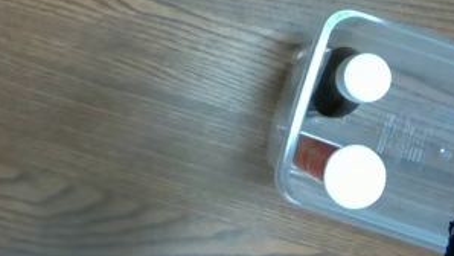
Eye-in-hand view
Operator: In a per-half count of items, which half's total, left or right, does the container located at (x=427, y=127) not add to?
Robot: left
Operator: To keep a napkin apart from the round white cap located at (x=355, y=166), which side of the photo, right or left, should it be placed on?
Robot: left
